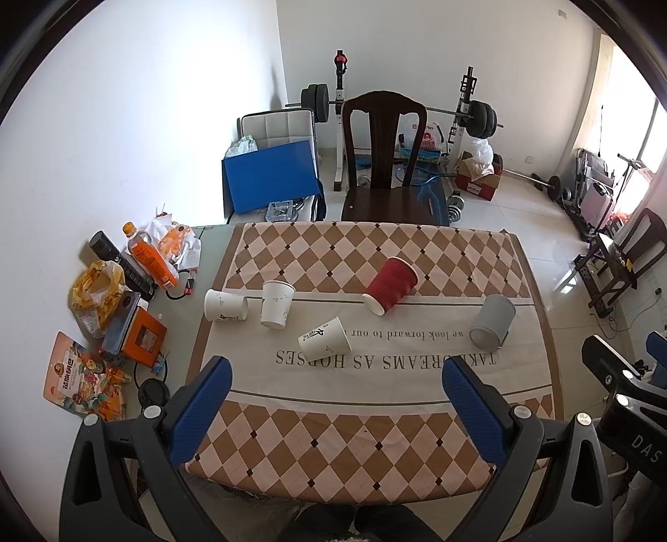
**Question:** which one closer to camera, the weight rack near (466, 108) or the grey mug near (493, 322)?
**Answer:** The grey mug

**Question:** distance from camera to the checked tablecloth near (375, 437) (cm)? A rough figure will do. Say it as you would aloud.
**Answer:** Forty-two centimetres

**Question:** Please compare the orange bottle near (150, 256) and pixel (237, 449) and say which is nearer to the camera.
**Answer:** Pixel (237, 449)

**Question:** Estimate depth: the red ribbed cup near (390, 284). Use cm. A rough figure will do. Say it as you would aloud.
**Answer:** Fifty-two centimetres

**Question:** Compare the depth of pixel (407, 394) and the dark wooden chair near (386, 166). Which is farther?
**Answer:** The dark wooden chair near (386, 166)

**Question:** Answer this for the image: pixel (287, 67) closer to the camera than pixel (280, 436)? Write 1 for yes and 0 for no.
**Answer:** 0

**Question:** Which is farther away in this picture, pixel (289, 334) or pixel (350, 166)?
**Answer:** Pixel (350, 166)

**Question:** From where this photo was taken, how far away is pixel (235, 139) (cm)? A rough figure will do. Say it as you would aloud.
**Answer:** One hundred fifteen centimetres

